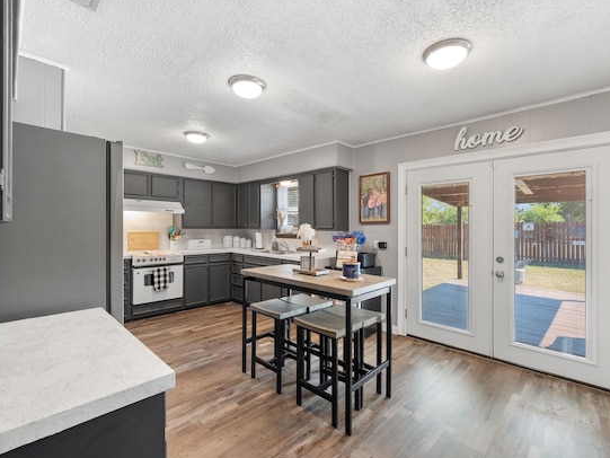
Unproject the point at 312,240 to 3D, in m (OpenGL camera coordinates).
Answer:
(0.08, -0.11, -2.80)

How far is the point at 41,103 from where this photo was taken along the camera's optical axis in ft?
6.80

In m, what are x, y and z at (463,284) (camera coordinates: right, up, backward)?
(1.73, -0.61, -3.25)

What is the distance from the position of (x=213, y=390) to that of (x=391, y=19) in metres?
2.87

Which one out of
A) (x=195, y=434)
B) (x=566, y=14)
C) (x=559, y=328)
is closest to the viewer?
(x=566, y=14)

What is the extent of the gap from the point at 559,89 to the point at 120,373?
3.41m

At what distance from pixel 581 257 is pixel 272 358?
2976mm

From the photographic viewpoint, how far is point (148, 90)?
8.54 ft

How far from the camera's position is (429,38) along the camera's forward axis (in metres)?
1.81

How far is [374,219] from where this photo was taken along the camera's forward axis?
13.0 feet

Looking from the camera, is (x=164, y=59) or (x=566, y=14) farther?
(x=164, y=59)

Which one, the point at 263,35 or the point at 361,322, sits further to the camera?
the point at 361,322

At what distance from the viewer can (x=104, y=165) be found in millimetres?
1641

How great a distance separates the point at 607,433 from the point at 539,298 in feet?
3.63

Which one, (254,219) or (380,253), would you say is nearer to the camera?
(380,253)

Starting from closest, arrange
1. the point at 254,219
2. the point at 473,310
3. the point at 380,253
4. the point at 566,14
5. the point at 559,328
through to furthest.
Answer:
the point at 566,14 < the point at 559,328 < the point at 473,310 < the point at 380,253 < the point at 254,219

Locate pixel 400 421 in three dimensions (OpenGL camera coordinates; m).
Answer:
(0.67, -1.33, -2.09)

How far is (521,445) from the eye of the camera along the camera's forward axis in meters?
1.85

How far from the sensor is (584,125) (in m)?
2.50

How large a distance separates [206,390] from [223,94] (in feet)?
8.17

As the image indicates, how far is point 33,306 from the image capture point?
1413mm

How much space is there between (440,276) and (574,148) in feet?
5.62

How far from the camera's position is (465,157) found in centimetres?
316
